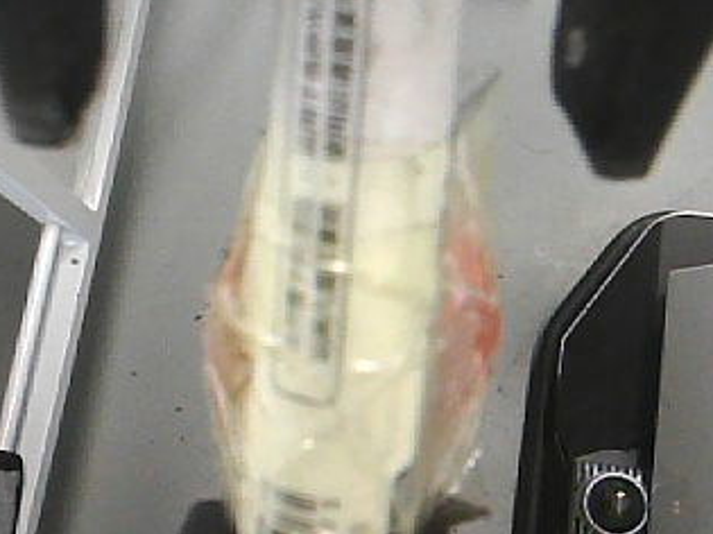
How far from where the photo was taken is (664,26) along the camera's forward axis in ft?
0.261

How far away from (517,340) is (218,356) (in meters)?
0.978

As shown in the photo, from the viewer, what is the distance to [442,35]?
78 mm

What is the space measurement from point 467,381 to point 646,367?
32.57 inches

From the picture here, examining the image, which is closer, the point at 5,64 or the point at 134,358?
the point at 5,64

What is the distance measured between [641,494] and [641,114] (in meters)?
0.798

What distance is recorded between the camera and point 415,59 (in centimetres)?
7.8

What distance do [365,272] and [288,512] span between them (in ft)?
0.072

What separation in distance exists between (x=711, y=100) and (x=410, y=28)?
108.7 centimetres

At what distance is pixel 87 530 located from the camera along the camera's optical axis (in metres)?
1.048

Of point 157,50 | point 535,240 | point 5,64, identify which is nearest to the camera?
point 5,64

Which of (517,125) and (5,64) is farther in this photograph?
(517,125)

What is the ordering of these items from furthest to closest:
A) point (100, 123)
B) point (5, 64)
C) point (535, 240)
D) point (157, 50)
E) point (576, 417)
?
point (157, 50), point (535, 240), point (576, 417), point (100, 123), point (5, 64)

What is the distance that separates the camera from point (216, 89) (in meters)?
1.144

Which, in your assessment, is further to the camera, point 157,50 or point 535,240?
point 157,50

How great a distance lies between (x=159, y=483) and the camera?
105.4cm

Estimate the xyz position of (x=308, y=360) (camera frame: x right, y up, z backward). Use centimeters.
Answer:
(-0.4, -0.7, -8.7)

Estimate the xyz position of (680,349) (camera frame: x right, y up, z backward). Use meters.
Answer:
(0.236, -0.060, -0.827)

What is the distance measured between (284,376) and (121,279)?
1042mm

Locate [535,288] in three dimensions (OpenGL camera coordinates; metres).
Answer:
(0.170, -0.021, -1.071)

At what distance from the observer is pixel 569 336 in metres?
0.951

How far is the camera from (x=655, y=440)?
33.17 inches

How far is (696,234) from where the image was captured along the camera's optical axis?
0.932 meters
